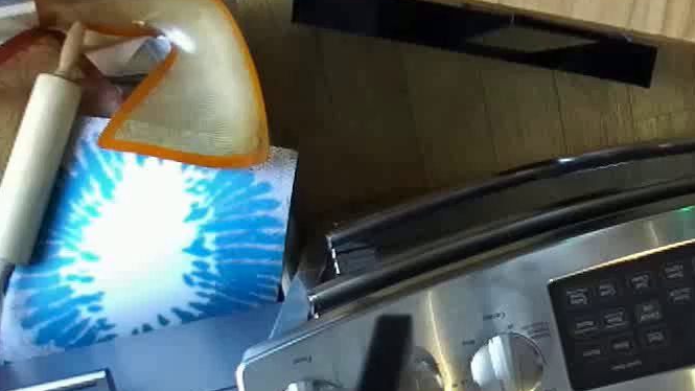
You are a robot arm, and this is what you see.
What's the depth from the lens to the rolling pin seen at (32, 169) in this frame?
115.1 cm
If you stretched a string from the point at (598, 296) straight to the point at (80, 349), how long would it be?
81.4 cm
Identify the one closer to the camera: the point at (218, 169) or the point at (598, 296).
the point at (598, 296)
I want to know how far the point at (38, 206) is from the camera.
115.5 cm
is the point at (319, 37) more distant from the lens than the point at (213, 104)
yes
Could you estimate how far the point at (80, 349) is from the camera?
112.0 cm
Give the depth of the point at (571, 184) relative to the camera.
104.6 cm
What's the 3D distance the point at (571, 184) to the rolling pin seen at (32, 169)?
74.6 cm
